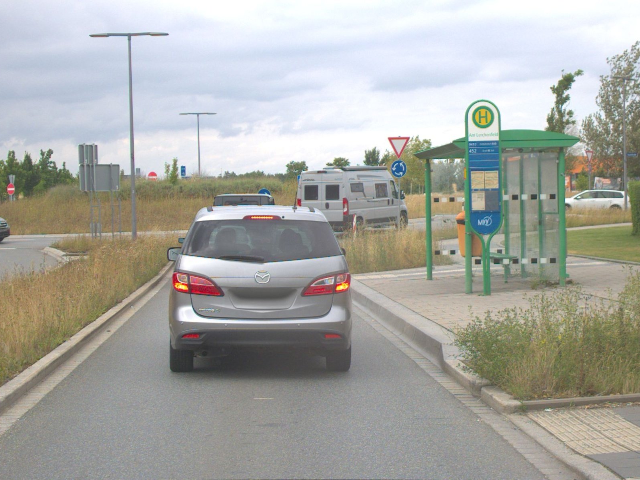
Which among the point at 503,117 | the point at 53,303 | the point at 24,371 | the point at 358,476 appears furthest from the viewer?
the point at 503,117

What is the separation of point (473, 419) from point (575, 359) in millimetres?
1071

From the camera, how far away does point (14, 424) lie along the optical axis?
32.4 ft

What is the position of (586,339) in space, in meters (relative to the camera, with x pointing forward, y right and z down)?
(10.73, 2.08, 0.77)

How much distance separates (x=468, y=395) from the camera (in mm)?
11631

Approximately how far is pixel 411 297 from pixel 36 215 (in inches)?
1619

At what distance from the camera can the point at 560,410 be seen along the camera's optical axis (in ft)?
33.3

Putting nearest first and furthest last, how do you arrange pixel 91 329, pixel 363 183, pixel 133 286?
pixel 91 329 → pixel 133 286 → pixel 363 183

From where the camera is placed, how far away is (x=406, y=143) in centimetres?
4610

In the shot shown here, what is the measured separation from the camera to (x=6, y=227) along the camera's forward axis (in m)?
51.6

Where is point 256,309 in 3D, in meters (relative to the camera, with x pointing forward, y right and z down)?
(12.31, -0.57, 0.62)

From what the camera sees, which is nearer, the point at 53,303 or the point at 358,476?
the point at 358,476

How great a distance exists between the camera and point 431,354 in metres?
15.1

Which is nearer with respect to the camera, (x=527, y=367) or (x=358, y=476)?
(x=358, y=476)

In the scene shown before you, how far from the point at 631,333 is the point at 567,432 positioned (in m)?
1.72

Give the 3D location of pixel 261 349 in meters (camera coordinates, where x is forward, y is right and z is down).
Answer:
(12.11, -0.52, 0.96)

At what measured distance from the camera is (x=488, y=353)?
1114 cm

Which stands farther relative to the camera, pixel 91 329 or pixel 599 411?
pixel 91 329

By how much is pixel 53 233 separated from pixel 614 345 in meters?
46.8

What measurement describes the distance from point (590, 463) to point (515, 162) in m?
13.0

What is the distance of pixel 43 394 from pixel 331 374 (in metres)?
2.70

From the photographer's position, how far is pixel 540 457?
28.0ft

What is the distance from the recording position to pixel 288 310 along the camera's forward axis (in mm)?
12230
